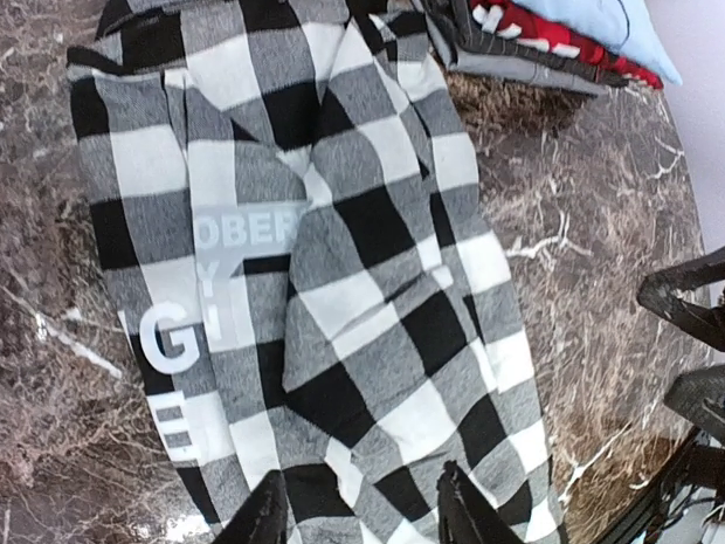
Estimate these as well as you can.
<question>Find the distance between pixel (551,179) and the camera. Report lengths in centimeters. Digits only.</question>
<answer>32</answer>
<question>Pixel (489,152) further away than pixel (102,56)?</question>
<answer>yes</answer>
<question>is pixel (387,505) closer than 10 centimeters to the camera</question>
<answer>no</answer>
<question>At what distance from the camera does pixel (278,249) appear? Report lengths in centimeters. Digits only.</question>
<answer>21</answer>
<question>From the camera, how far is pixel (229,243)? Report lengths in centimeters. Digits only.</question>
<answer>19</answer>
